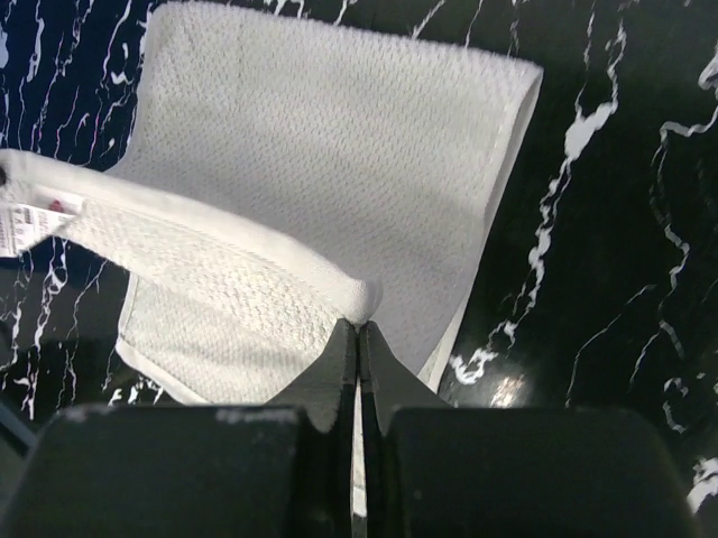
As the crow flies, the surface at (553,262) to the surface at (26,359) is 43.9 cm.
The Euclidean distance from the surface at (312,271) to the surface at (218,228) measures 5.1 cm.
The distance of the surface at (427,358) from the surface at (121,327) is about 24.1 cm.
The surface at (121,327) has a depth from the camera of 33.4 cm.
